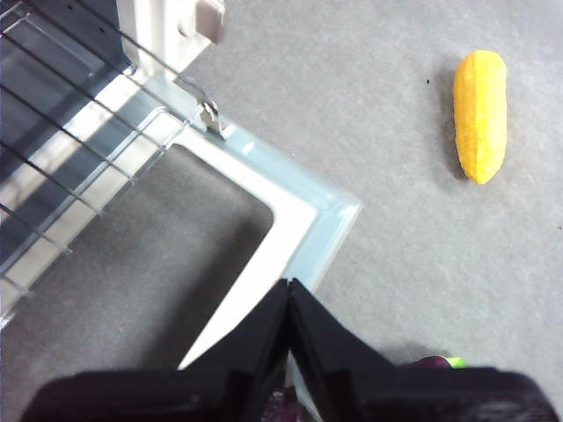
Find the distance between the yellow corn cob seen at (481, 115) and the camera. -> It's roughly 13.7 in from the lens.
